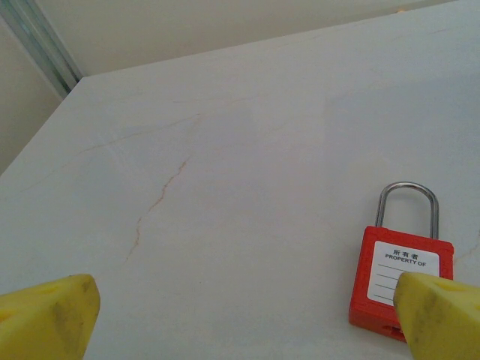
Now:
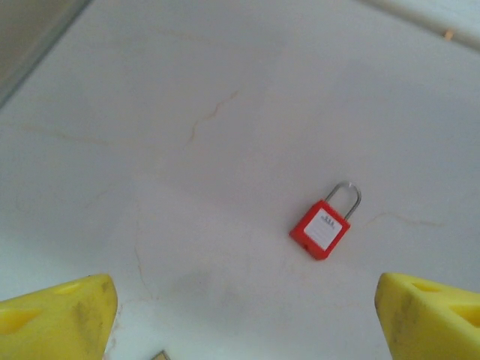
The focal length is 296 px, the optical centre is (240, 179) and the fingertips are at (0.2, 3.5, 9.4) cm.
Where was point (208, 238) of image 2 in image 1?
out of view
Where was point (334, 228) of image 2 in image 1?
[423, 263]
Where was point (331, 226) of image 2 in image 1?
[417, 263]
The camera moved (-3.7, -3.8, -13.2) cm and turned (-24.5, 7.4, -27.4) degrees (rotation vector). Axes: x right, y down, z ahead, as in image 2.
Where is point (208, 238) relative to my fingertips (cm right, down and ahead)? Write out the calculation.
Same point in image 1: out of view, so can't triangulate
Depth by eye ≈ 28.0 cm
Right of the camera = (x - centre x) × depth / focal length = (208 - 240) × 28.0 / 296 = -3.0 cm
Down from the camera = (y - centre y) × depth / focal length = (238 - 179) × 28.0 / 296 = 5.6 cm
Offset = (right, down, depth) - fingertips = (-3.0, 5.6, 28.0) - (0.2, 3.5, 9.4) = (-3.2, 2.1, 18.6) cm
Is that point where the fingertips would close? no
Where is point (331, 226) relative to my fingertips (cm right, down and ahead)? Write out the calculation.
Same point in image 1: (417, 263)
Lens distortion: small
Without the rotation = (417, 263) rotated by (24.5, -7.4, 27.4) degrees = (337, 192)
Shift in y = 192 - 226 = -34 px
Pixels from centre = 192 - 179 = 13 px
Depth = (focal length × move down - pixels from centre × move ahead) / shift = (296 × (-3.8) - 13 × (-13.2)) / (-34) = (-1124.8 - (-171.6)) / (-34) = -953.2 / (-34) = 28.0 cm
Right of the camera = (x - centre x) × depth / focal length = (331 - 240) × 28.0 / 296 = 8.6 cm
Down from the camera = (y - centre y) × depth / focal length = (226 - 179) × 28.0 / 296 = 4.4 cm
Offset = (right, down, depth) - fingertips = (8.6, 4.4, 28.0) - (0.2, 3.5, 9.4) = (8.4, 0.9, 18.6) cm
Is that point where the fingertips would close? no
